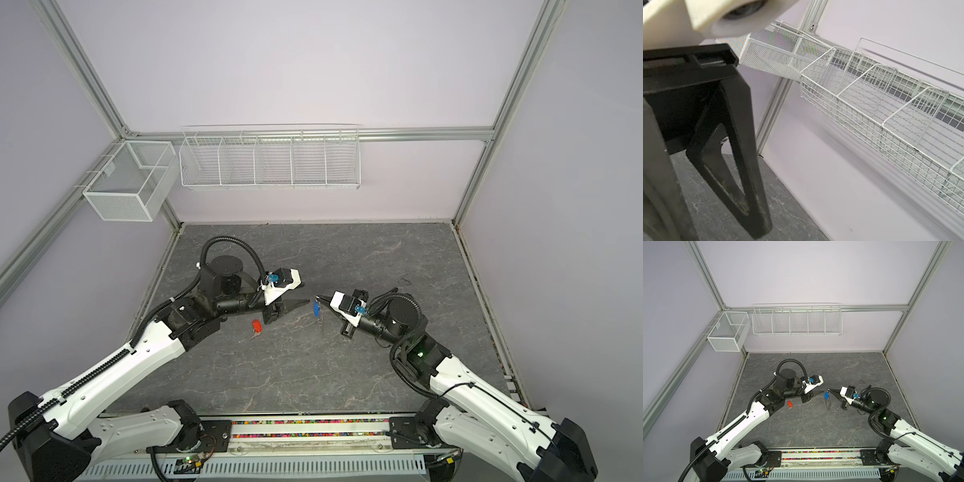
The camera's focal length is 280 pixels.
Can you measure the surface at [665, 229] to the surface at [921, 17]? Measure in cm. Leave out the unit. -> 66.8
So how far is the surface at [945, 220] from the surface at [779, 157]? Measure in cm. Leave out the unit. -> 44.7
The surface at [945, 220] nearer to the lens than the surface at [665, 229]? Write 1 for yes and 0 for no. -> 0
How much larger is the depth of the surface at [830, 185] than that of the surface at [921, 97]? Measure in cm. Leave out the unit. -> 12.9
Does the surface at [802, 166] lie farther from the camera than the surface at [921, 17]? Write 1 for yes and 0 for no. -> 1
